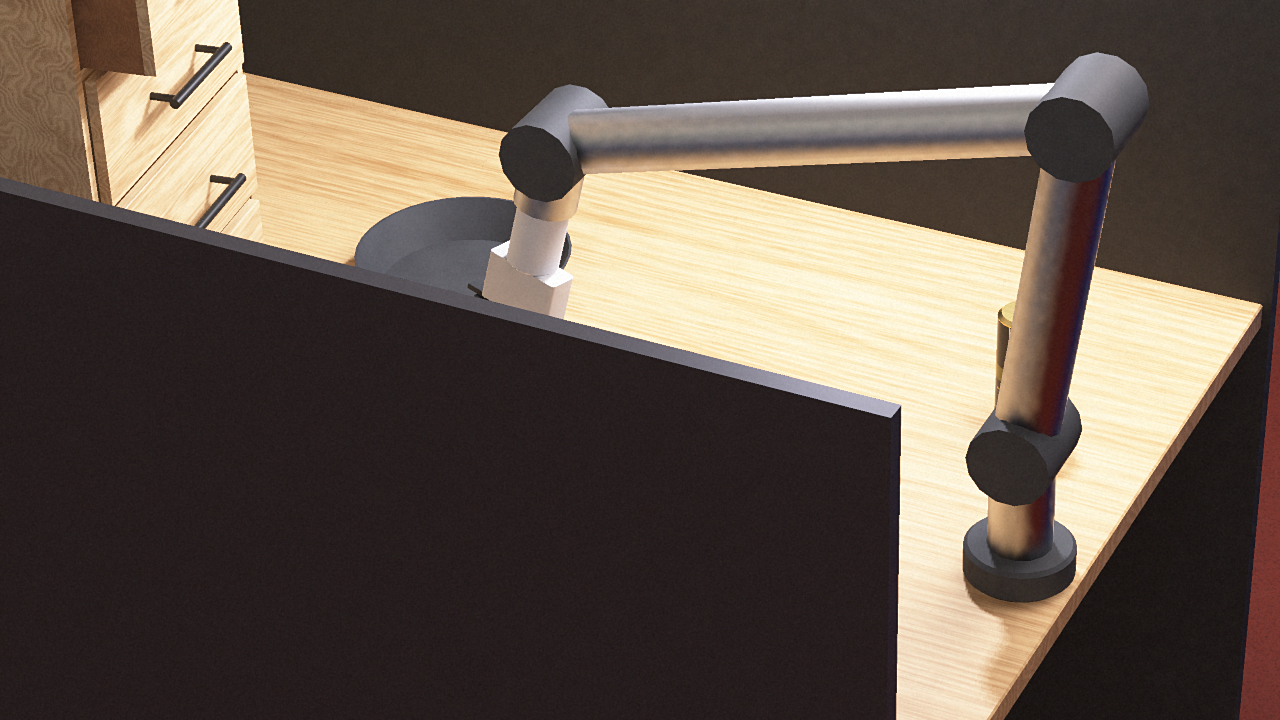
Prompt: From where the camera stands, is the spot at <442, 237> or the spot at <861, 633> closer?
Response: the spot at <861, 633>

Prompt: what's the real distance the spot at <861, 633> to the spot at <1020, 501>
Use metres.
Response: roughly 0.46 m

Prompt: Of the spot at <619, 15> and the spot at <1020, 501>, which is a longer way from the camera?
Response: the spot at <619, 15>

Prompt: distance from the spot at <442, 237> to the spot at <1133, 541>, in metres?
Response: roughly 0.87 m

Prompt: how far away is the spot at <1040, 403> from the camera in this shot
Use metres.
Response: roughly 2.97 m

